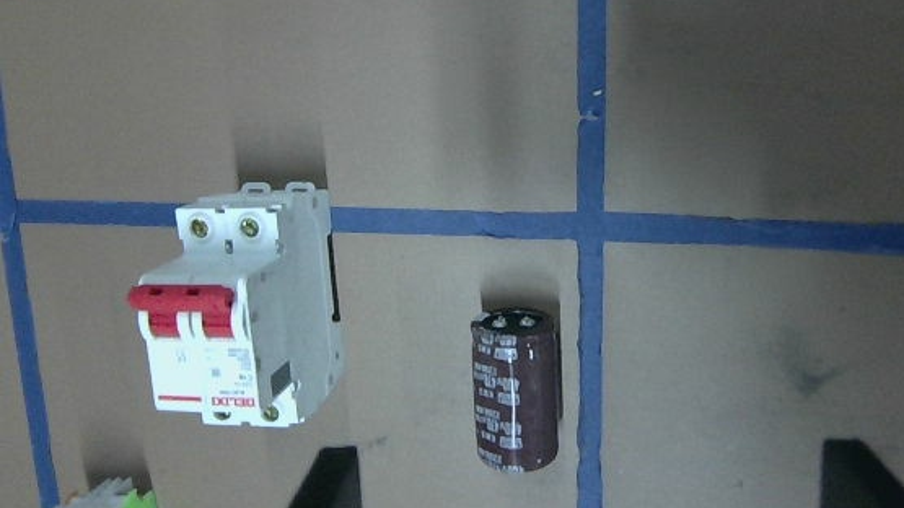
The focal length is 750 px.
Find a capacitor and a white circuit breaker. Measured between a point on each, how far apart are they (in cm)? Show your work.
Capacitor: pixel (515, 350), depth ~ 25.9 cm
White circuit breaker: pixel (236, 316), depth ~ 22.6 cm
Gap in the image plane ~ 8.5 cm
Depth gap = 25.9 - 22.6 = 3.3 cm
Total distance = sqrt(gap in the image plane**2 + depth gap**2) = sqrt(8.5**2 + 3.3**2) = 9.1 cm
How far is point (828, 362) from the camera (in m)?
0.270
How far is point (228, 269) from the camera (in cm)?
23.5
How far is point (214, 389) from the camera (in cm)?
23.4
